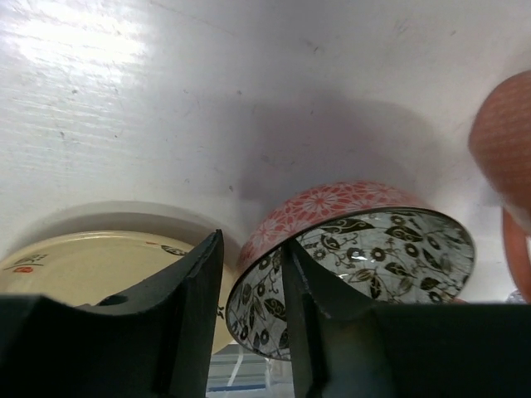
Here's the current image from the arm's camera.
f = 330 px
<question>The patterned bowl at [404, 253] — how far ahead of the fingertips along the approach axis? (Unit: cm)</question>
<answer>1.4 centimeters or so.</answer>
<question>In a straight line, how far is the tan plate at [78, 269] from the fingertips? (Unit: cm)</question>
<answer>10.6 centimeters.</answer>
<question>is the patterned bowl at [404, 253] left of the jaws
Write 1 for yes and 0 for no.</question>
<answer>0</answer>
